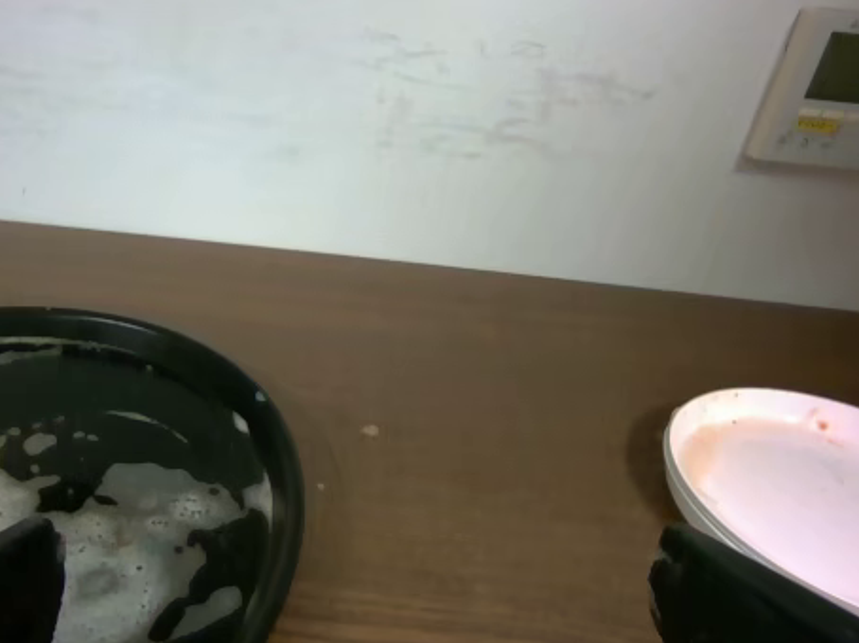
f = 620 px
The black tray seen at (118, 341) sits 37.4 centimetres from the gripper's fingertips.
The white plate seen at (820, 486) is located 39.9 centimetres from the end effector's fingertips.
